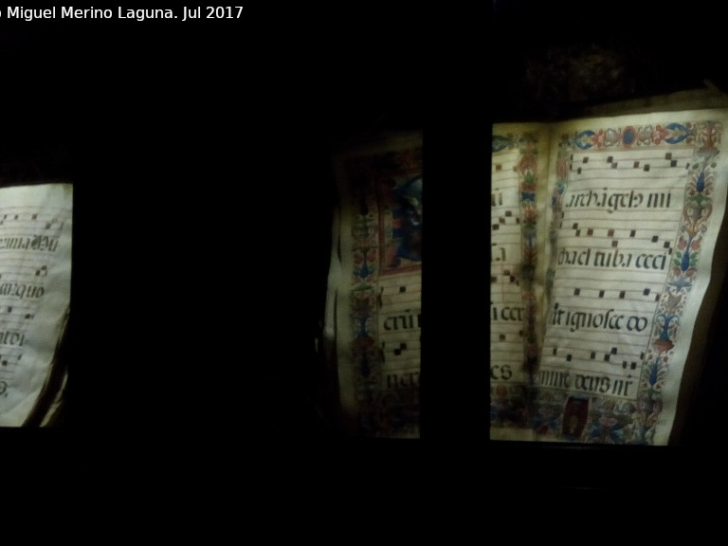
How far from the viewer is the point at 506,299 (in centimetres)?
276

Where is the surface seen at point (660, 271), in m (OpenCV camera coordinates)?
(0.92, 0.00, 2.63)

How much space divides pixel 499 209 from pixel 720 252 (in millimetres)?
680

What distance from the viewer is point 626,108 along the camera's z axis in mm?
2704

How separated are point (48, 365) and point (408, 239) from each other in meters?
1.48

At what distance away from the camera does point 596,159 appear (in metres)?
2.71

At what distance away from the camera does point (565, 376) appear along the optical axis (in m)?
2.70

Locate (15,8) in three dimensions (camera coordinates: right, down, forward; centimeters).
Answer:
(-130, -99, 304)

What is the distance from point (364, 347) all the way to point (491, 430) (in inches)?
20.1

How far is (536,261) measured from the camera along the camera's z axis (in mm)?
2761

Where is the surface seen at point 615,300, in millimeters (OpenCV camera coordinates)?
(788, 88, 2658)

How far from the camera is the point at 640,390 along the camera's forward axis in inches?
103

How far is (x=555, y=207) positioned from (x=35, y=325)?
6.59 ft

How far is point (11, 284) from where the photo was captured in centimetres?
327

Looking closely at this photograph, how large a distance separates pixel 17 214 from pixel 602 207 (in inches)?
88.4

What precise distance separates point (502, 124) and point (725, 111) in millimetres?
665

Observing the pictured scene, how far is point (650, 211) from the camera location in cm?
265

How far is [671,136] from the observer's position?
8.69 ft
